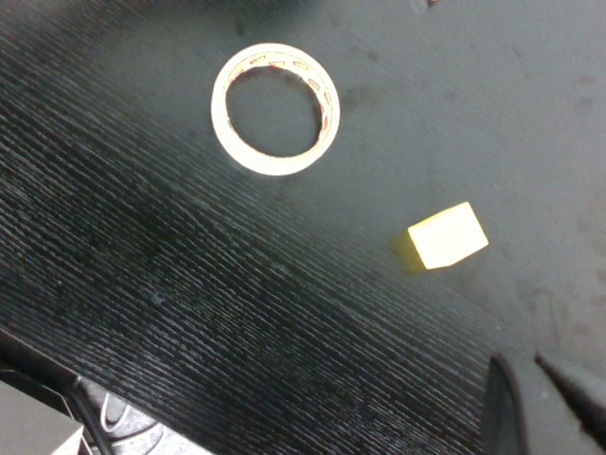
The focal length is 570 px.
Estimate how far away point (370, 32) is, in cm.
46.6
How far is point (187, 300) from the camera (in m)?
0.397
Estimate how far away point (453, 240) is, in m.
0.421
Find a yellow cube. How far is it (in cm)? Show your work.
Pixel: (447, 236)
Opposite edges: (400, 261), (479, 221)
Span in the image = √((479 − 400)² + (261 − 221)²) = 89 px
Real span ≈ 6.6 cm
Distance = focal length × real span ÷ span in the image = 570 × 6.6 ÷ 89 = 42.3 cm
